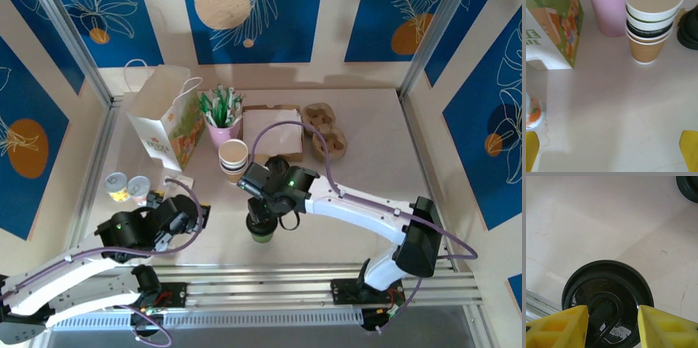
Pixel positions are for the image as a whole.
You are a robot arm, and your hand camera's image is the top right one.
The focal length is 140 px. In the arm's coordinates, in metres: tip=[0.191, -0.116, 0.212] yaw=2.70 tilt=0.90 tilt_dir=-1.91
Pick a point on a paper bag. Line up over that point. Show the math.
Paper bag: pixel (545, 32)
Spot straight below the gripper: (622, 147)
Gap right in the image ≈ -0.122 m
Gap up in the image ≈ 0.187 m
Image right, in the arm's axes = (cos(yaw), sin(yaw)) = (cos(2.70), sin(2.70)) = (-0.904, 0.427)
Image up, in the arm's axes = (-sin(yaw), cos(yaw)) = (-0.427, -0.904)
Move = gap right · image right + gap up · image up = -0.122 · (-0.904, 0.427) + 0.187 · (-0.427, -0.904) = (0.030, -0.221) m
New position = tip + move = (0.191, -0.116) + (0.030, -0.221) = (0.221, -0.337) m
Distance to move = √(0.030² + (-0.221)²) = 0.223 m
Lined up before the move (within 0.02 m)? 0.223 ≥ 0.02, so no
